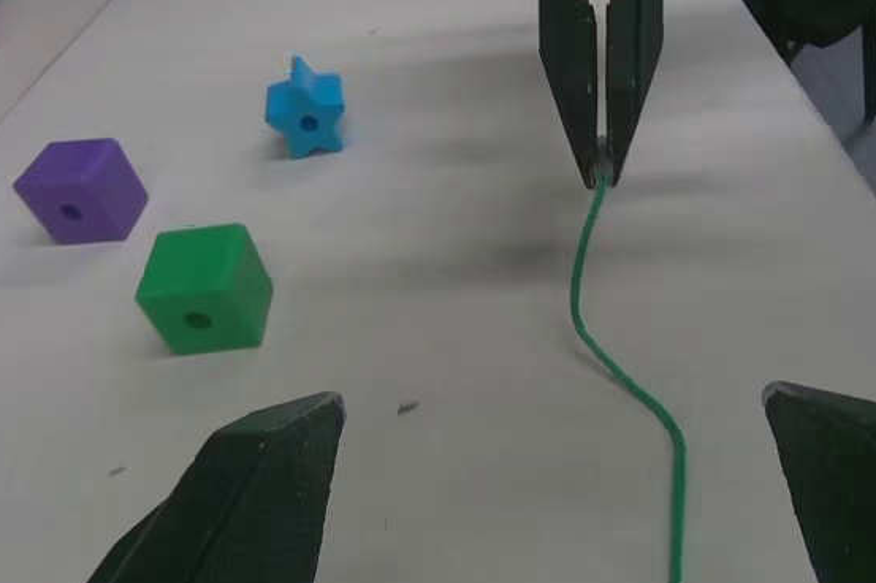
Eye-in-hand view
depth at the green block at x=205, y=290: 0.185 metres
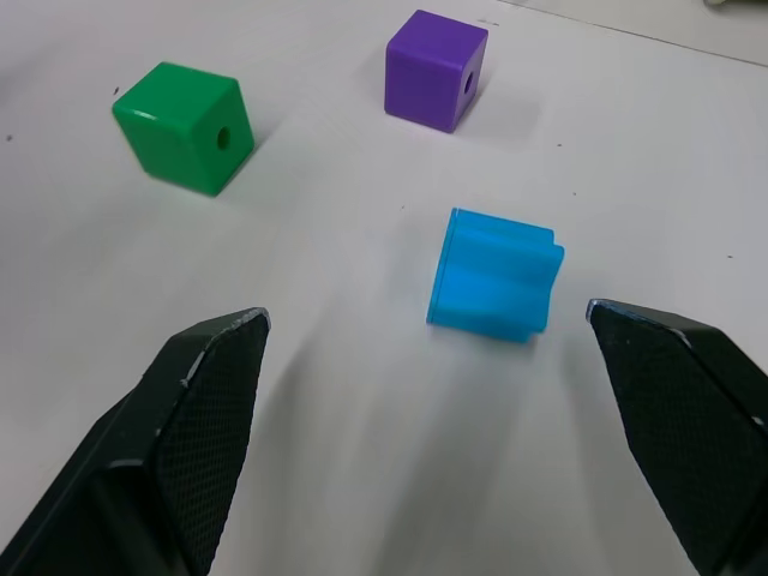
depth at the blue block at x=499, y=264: 0.121 metres
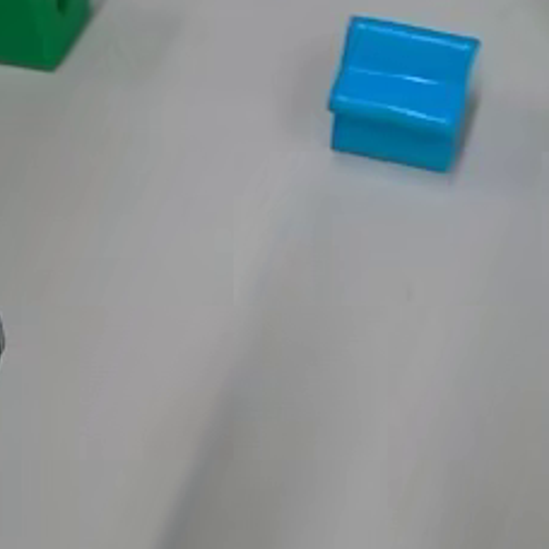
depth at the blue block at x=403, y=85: 0.218 metres
